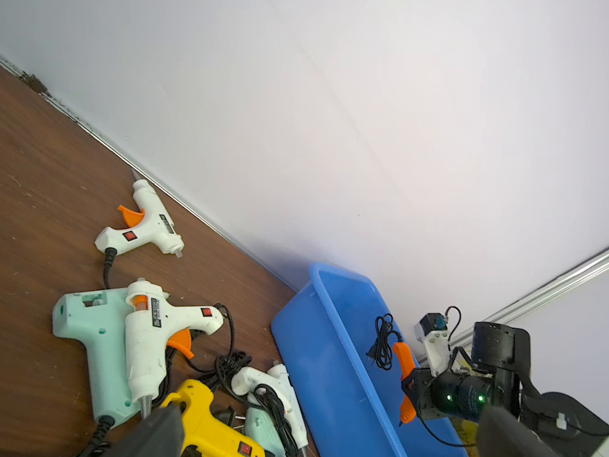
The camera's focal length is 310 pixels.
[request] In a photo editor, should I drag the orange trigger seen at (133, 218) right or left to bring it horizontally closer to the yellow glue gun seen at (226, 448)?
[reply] right
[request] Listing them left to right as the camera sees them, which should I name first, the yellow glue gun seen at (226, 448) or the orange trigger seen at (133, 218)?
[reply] the orange trigger
